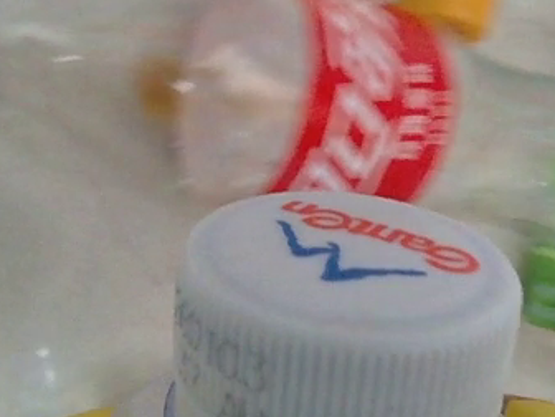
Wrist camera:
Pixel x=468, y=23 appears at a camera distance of 7 in.
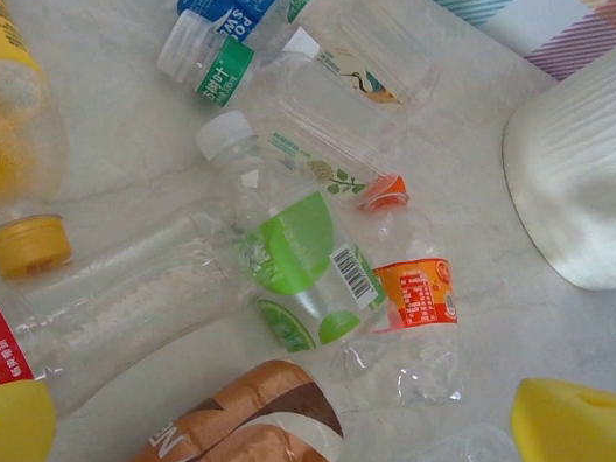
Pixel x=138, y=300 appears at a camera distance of 8 in.
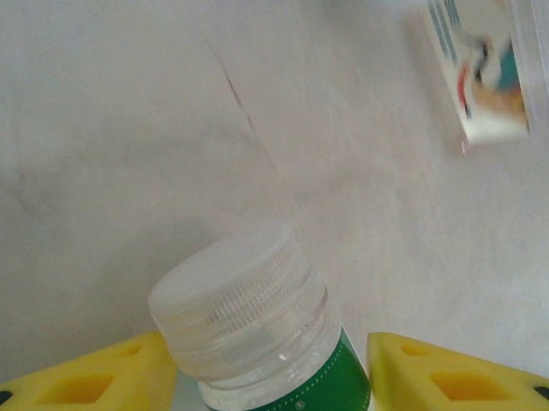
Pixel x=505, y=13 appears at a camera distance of 6 in.
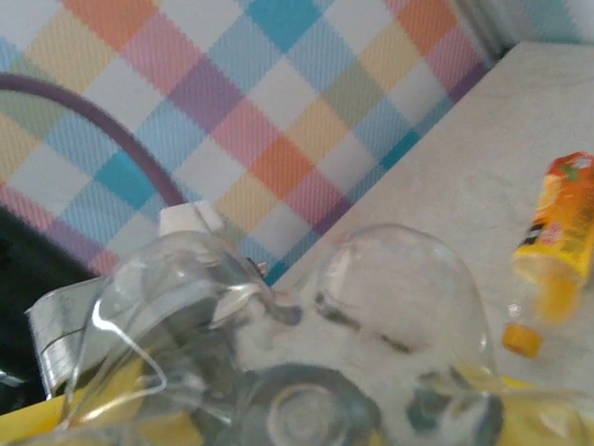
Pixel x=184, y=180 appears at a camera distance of 28 in.
